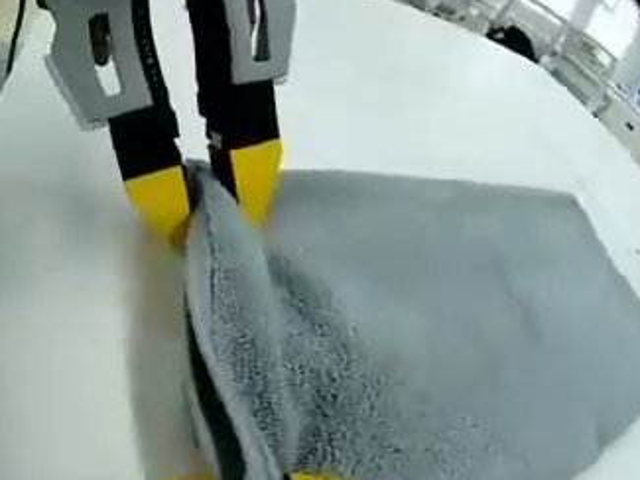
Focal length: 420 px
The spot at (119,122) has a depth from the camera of 12.1 centimeters.
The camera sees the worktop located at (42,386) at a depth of 11.2 centimeters.
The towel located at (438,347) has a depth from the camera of 17.1 centimeters.
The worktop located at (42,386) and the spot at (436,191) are 23.3 centimeters apart.
